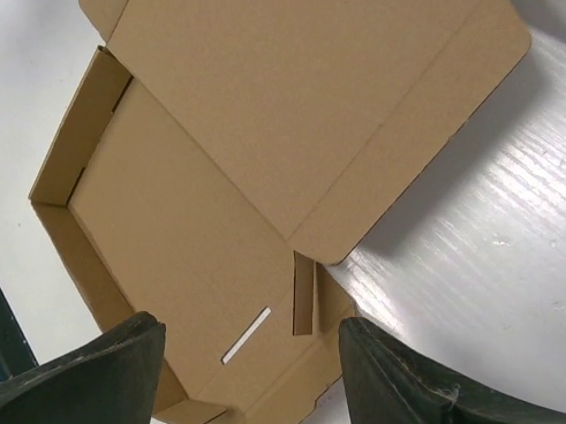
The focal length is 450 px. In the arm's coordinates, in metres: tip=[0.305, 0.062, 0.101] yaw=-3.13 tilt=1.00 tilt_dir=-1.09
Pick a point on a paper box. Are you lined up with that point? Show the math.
Paper box: pixel (240, 133)
Where the gripper would land if lowered straight down: (359, 302)
Offset right in the image ~ -0.050 m
Offset up in the image ~ 0.085 m
Image right, in the arm's axes = (cos(yaw), sin(yaw)) = (cos(-3.13), sin(-3.13)) = (-1.000, -0.012)
Image up, in the arm's axes = (-sin(yaw), cos(yaw)) = (0.012, -1.000)
Move = offset right * image right + offset up * image up = -0.050 * (-1.000, -0.012) + 0.085 * (0.012, -1.000) = (0.051, -0.084) m
Goal = tip + move = (0.305, 0.062) + (0.051, -0.084) = (0.356, -0.022) m
Distance to move = sqrt(0.051**2 + (-0.084)**2) = 0.098 m
Lined up (within 0.02 m)? 0.098 >= 0.02, so no
